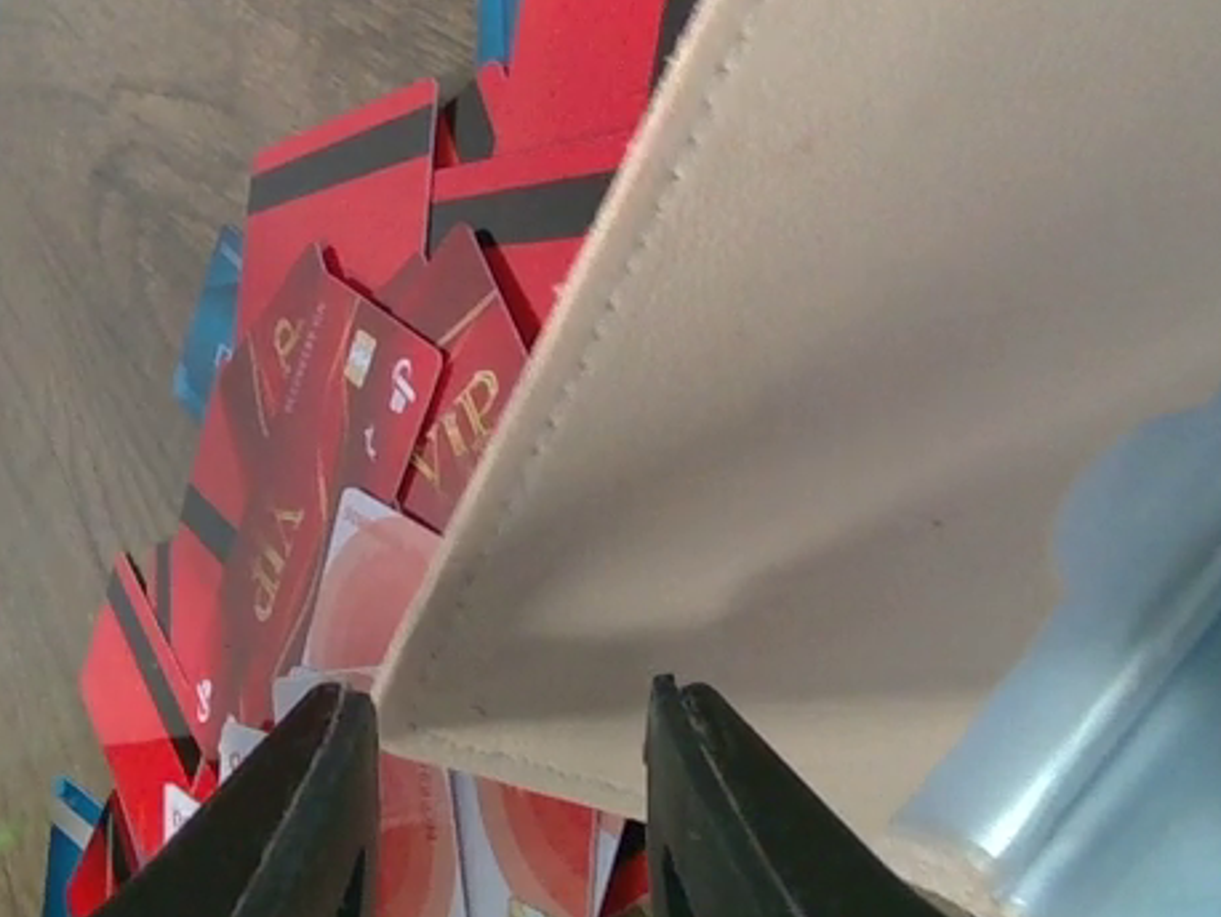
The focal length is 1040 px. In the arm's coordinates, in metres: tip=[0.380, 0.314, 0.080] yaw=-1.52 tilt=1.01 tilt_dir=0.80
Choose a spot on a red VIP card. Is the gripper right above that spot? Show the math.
Red VIP card: pixel (342, 185)
Going straight down, the gripper lands at: (558, 740)
Gap right in the image ≈ -0.119 m
Gap up in the image ≈ 0.110 m
Image right, in the arm's axes = (cos(yaw), sin(yaw)) = (cos(-1.52), sin(-1.52)) = (0.051, -0.999)
Image up, in the arm's axes = (-sin(yaw), cos(yaw)) = (0.999, 0.051)
Move = gap right × image right + gap up × image up = -0.119 × (0.051, -0.999) + 0.110 × (0.999, 0.051) = (0.104, 0.124) m
Goal = tip + move = (0.380, 0.314) + (0.104, 0.124) = (0.484, 0.438) m
Distance to move = √(0.104² + 0.124²) = 0.162 m
Lined up (within 0.02 m)? 0.162 ≥ 0.02, so no
